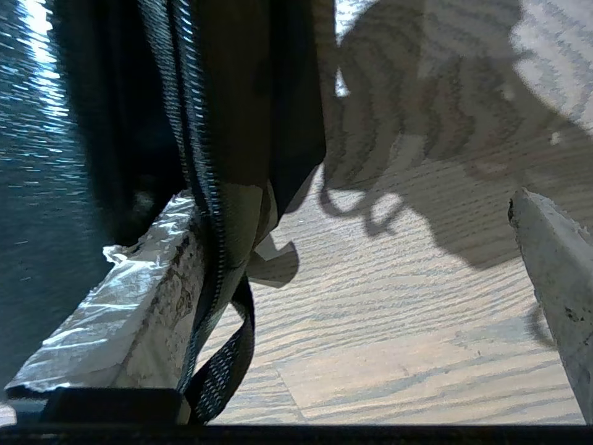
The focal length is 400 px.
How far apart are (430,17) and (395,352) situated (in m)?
0.23

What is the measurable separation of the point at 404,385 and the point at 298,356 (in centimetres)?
9.2

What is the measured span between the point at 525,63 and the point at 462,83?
3.2cm

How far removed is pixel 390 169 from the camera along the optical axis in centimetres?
23.1

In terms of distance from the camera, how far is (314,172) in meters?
0.24

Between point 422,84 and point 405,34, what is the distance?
26 millimetres

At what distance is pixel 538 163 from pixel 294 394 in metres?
0.27

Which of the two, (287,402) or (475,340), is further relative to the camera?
(287,402)

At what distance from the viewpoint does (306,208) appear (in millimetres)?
254

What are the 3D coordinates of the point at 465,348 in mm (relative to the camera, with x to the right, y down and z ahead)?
(130, 96, 291)

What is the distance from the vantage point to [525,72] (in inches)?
7.63

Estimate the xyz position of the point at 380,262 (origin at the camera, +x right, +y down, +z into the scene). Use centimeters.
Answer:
(5.8, 2.7, 26.5)

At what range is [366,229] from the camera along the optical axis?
0.833ft

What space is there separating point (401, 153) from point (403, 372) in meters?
0.19

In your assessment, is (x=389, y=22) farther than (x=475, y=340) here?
No

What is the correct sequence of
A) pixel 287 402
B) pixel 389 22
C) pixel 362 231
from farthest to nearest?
pixel 287 402 → pixel 362 231 → pixel 389 22

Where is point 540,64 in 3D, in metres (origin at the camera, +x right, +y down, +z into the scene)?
(0.126, -0.081, 0.191)

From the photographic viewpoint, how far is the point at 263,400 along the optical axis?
360mm

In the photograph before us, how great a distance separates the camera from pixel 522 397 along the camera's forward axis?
1.009ft

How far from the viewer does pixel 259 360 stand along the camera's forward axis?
332 millimetres

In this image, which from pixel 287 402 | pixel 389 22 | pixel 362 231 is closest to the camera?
pixel 389 22

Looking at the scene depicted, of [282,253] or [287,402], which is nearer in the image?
[282,253]

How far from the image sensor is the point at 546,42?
186 millimetres
